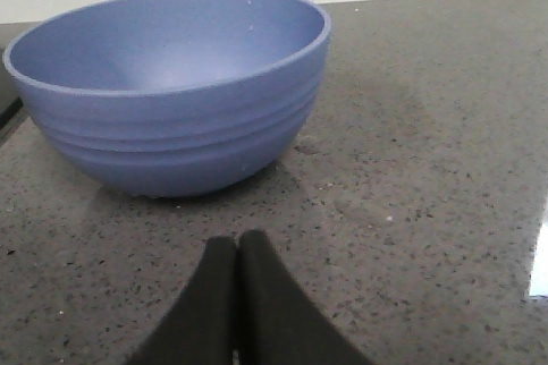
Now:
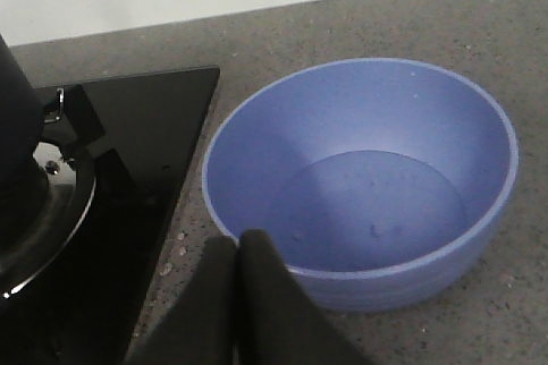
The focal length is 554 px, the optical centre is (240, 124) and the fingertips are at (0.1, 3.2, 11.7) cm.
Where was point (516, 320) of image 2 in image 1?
[330, 212]
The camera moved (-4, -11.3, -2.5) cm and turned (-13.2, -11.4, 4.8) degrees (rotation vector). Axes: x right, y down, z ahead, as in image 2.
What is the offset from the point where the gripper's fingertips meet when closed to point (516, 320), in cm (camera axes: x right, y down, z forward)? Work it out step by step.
Match in image 1: (330, 212)
Lens distortion: small
With the camera's turn undone = (330, 212) rotated by (13.2, 11.4, -4.8) degrees = (450, 72)
Shift in y = 72 - 320 = -248 px
Pixels from centre = 72 - 124 = -52 px
Depth = (focal length * move down - pixels from centre * move ahead) / shift = (554 * (-11.3) - (-52) * (-2.5)) / (-248) = (-6260.2 - 130) / (-248) = -6390.2 / (-248) = 25.8 cm
Right of the camera: about 12.7 cm
Down from the camera: about 9.0 cm
Offset = (right, down, depth) - fingertips = (12.7, 9.0, 25.8) - (0.1, 3.2, 11.7) = (12.6, 5.8, 14.1) cm
Between the fingers? no
